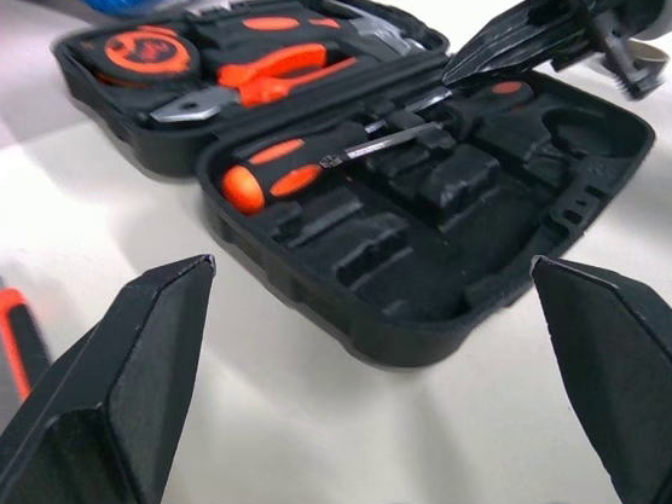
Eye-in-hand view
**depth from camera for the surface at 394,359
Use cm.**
16.5

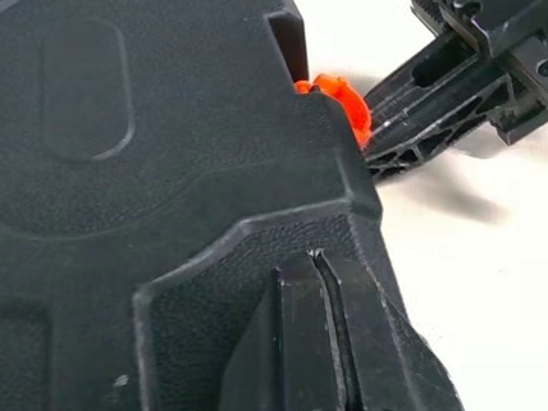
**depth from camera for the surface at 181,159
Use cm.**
11.5

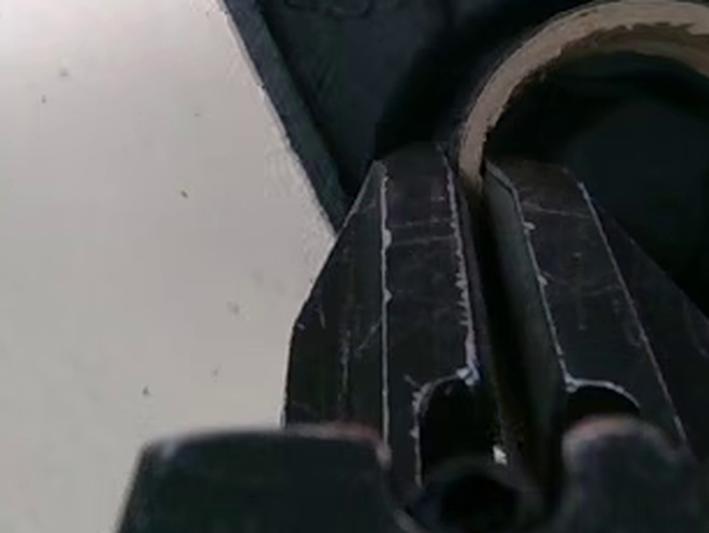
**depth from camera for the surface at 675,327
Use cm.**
7.3

